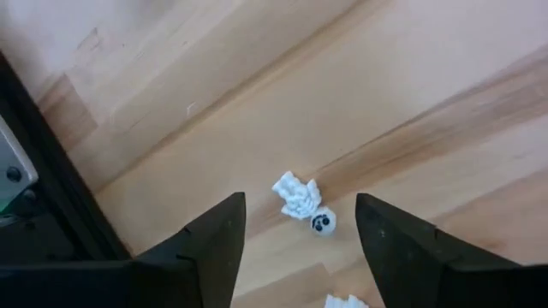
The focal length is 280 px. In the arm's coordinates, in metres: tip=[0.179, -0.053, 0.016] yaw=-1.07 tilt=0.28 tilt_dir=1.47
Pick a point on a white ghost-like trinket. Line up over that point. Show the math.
White ghost-like trinket: pixel (294, 192)
Going straight down, the gripper lands at: (311, 183)
Error right in the picture ≈ -0.008 m
Error up in the picture ≈ -0.005 m
Picture right, in the arm's axes = (cos(yaw), sin(yaw)) = (cos(-1.07), sin(-1.07)) = (0.480, -0.877)
Picture up, in the arm's axes = (-sin(yaw), cos(yaw)) = (0.877, 0.480)
Move = error right × picture right + error up × picture up = -0.008 × (0.480, -0.877) + (-0.005) × (0.877, 0.480) = (-0.008, 0.005) m
New position = tip + move = (0.179, -0.053) + (-0.008, 0.005) = (0.171, -0.048) m
Length of the move = √((-0.008)² + 0.005²) = 0.009 m
Lined up already (within 0.02 m)? 0.009 < 0.02, so yes
